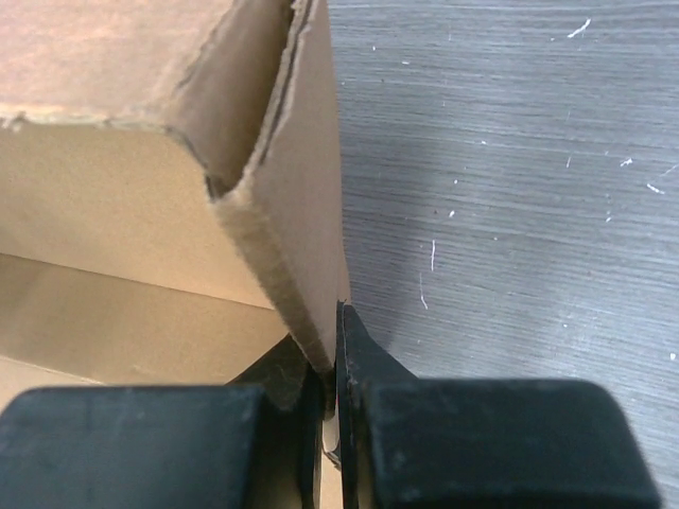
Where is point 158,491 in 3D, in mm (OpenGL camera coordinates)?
(-13, -17, -30)

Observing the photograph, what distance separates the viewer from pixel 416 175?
0.234 meters

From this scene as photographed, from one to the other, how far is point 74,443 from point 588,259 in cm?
23.0

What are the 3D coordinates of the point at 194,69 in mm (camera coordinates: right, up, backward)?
(-21, 29, -62)

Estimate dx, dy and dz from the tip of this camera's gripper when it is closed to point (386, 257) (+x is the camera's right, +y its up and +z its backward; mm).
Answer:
(32, 19, -89)

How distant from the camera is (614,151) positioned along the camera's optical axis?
0.205m

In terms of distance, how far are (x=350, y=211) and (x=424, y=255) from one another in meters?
0.050

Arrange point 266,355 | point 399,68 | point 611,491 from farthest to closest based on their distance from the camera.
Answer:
point 399,68, point 266,355, point 611,491

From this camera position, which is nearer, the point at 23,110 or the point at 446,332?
the point at 23,110

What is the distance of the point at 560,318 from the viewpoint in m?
0.211

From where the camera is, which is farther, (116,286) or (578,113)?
(116,286)

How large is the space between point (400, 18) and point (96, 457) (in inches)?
10.36

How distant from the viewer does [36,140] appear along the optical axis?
0.555 feet

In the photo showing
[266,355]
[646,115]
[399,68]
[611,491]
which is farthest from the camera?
[399,68]

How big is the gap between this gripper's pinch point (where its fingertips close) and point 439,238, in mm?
105

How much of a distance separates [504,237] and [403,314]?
0.068 meters

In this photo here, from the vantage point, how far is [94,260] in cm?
24.7

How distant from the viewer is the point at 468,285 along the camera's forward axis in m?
0.225

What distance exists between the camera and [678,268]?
19.6 centimetres

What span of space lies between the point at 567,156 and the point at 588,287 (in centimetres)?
6.8

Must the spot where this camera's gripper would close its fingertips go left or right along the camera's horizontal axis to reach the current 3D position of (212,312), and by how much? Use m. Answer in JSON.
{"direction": "left", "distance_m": 0.070}

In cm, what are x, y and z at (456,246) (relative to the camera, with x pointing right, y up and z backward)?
(6.7, 0.7, -22.7)

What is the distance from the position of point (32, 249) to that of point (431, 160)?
243mm

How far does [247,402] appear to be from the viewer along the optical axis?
0.039 meters

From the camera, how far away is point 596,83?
207 mm

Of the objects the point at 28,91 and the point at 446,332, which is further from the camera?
the point at 446,332

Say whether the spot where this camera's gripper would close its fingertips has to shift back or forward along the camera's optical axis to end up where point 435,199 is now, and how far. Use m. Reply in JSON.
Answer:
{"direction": "forward", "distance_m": 0.081}
